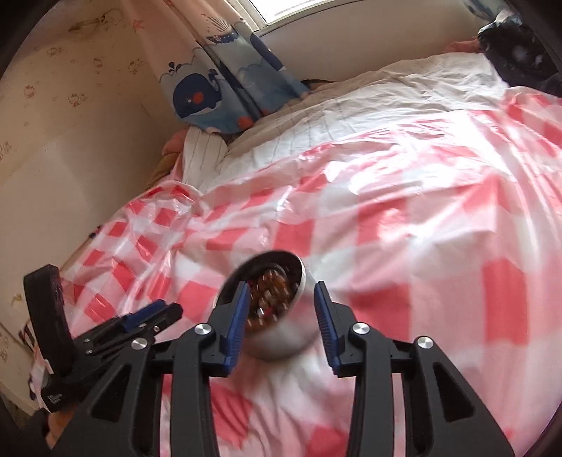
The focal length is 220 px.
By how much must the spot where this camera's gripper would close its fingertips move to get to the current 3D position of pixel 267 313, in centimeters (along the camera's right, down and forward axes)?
(-1.2, 2.3, 3.2)

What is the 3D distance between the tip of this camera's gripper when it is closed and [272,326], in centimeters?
3.2

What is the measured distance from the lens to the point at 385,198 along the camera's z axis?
0.217 metres

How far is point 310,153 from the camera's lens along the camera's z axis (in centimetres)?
38.0

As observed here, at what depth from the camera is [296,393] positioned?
0.429ft

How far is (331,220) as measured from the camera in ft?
0.818

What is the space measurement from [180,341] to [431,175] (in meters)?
0.262

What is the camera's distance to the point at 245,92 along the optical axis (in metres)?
0.743

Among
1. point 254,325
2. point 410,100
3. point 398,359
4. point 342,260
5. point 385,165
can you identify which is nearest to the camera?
point 398,359

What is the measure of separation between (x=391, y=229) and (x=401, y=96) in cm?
49.9

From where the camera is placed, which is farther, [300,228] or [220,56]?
[220,56]

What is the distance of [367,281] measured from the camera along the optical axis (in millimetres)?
168

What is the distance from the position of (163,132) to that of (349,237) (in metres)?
1.317

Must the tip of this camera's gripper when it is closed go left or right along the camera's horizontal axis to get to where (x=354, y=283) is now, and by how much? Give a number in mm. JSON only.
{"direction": "right", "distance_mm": 62}

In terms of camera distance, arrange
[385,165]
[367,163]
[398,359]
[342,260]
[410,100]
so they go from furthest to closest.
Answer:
[410,100]
[367,163]
[385,165]
[342,260]
[398,359]

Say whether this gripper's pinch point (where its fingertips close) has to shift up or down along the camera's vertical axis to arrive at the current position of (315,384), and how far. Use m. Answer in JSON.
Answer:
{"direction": "down", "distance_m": 0.071}

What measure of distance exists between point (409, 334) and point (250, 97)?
0.938 meters

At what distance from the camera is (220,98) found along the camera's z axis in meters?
0.765

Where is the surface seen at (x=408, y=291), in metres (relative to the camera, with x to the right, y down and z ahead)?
(0.092, 0.039, 0.134)

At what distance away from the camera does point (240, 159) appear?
68.7cm

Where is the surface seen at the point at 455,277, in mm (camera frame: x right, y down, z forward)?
(123, 28, 114)

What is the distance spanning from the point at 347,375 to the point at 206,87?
104.0 centimetres

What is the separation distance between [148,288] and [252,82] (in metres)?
0.825

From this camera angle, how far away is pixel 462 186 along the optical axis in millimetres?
152

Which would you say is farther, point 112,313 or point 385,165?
point 112,313

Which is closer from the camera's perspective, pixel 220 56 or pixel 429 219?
pixel 429 219

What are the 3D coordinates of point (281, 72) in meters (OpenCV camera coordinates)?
(0.001, -0.649, 0.676)
